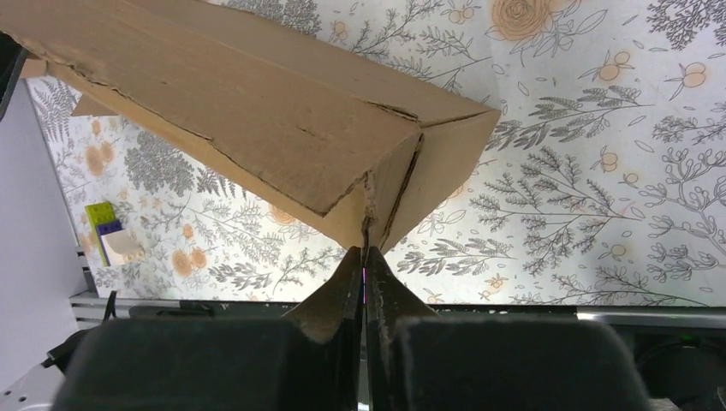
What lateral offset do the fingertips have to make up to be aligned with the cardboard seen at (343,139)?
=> 7 mm left
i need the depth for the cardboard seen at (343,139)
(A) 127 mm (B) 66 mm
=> (A) 127 mm
